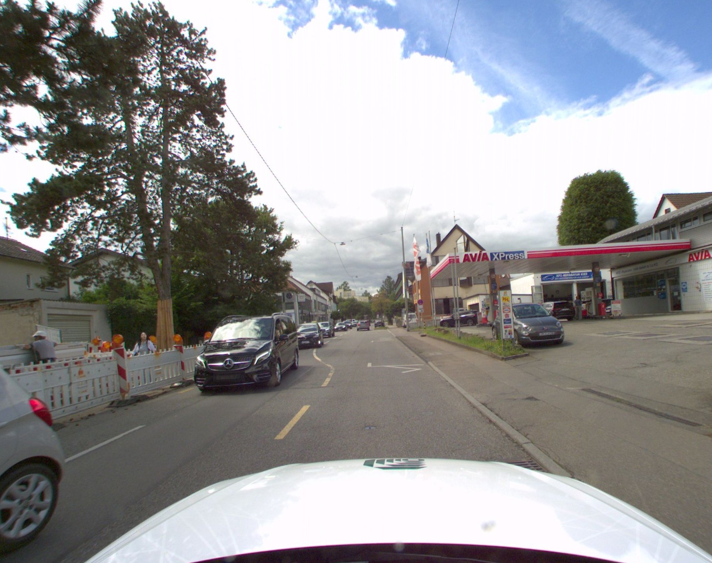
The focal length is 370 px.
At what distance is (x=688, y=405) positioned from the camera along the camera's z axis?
4665 mm

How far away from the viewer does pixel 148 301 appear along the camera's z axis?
28790mm

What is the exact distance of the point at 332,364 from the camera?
13.4m

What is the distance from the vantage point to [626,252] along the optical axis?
20963 mm

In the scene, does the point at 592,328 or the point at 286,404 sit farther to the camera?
the point at 592,328

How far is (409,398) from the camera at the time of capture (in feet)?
23.2

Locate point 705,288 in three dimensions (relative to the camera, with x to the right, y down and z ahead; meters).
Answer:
(20.17, 0.38, 19.80)

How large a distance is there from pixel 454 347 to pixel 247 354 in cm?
1008

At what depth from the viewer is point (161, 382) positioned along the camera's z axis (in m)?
10.1

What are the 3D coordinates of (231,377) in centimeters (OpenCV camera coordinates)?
(-284, 221, 874)

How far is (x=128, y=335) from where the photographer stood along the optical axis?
24099 mm

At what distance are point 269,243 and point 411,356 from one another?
75.1 ft

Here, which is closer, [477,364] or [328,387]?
[328,387]

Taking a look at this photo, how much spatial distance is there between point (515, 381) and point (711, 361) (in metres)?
3.74

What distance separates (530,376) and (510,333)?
3.50 meters

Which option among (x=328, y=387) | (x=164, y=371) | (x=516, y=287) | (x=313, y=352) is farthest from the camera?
(x=516, y=287)

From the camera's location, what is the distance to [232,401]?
7.79 meters

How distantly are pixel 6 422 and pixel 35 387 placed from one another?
0.39 meters

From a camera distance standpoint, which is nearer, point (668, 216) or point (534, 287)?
point (668, 216)

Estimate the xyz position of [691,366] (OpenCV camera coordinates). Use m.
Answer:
(6.66, 1.63, 6.69)

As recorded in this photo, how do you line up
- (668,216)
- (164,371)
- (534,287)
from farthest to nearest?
(534,287) > (668,216) > (164,371)

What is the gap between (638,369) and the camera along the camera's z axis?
7112 mm

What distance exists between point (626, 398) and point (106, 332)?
25591 millimetres
